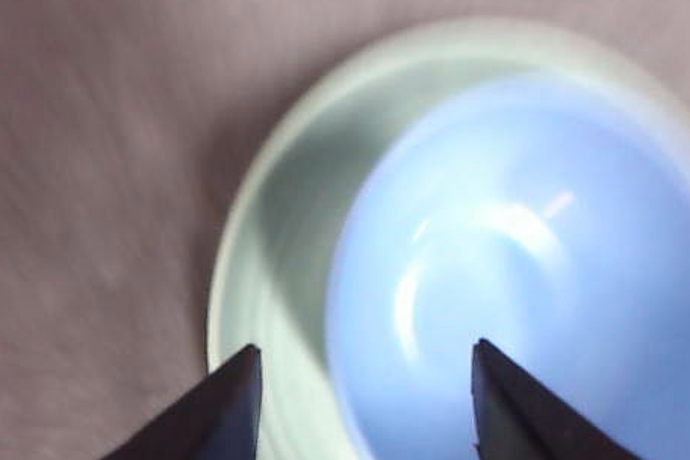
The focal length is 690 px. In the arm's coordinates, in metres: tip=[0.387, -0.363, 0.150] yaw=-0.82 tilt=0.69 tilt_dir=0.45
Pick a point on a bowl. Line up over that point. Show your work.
Bowl: at (540, 289)
Going straight down, the gripper lands at: (294, 383)
Offset right in the image ≈ 0.090 m
Offset up in the image ≈ 0.034 m
Image right, in the arm's axes = (cos(yaw), sin(yaw)) = (cos(-0.82), sin(-0.82)) = (0.682, -0.731)
Image up, in the arm's axes = (-sin(yaw), cos(yaw)) = (0.731, 0.682)
Move = offset right × image right + offset up × image up = 0.090 × (0.682, -0.731) + 0.034 × (0.731, 0.682) = (0.086, -0.043) m
New position = tip + move = (0.387, -0.363) + (0.086, -0.043) = (0.473, -0.406) m
Length of the move = √(0.086² + (-0.043)²) = 0.096 m
Already lined up (within 0.02 m)? 0.096 ≥ 0.02, so no
